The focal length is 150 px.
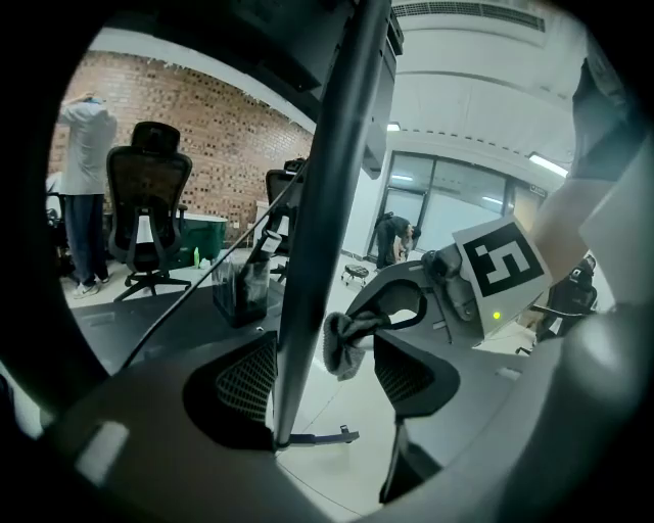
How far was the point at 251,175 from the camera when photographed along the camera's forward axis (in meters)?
2.260

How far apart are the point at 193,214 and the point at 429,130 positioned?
4.341 metres

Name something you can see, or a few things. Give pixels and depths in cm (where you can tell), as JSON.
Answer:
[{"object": "office chair", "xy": [149, 194]}, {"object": "brick wall", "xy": [203, 119]}, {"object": "grey cloth", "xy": [345, 343], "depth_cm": 14.1}]

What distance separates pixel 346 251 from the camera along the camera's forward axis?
3.676 metres

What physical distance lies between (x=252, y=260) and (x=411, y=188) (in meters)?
3.762

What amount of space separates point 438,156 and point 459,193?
92.8 cm

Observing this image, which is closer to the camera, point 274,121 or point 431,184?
point 274,121

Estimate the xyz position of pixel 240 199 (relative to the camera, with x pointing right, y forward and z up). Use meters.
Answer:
(-1.406, 2.257, 0.953)

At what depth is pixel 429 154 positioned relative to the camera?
266.6 cm

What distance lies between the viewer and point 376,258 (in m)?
3.500

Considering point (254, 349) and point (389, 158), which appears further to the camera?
point (389, 158)

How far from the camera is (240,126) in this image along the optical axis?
1.765 m

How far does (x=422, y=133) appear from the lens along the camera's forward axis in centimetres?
232.7

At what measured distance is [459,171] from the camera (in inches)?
95.45

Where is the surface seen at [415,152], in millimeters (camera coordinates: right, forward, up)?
(2009, 2824, 2387)

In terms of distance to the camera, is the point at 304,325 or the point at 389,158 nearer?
the point at 304,325

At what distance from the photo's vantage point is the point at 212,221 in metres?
1.597

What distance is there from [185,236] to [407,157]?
4.300 m
